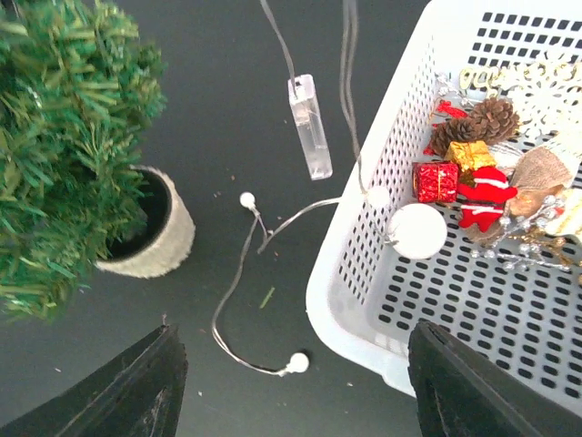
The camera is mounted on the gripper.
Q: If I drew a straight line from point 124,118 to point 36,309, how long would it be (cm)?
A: roughly 12.5 centimetres
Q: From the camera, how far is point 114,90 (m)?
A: roughly 0.199 metres
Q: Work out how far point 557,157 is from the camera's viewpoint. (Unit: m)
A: roughly 0.323 metres
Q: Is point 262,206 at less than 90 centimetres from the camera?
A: yes
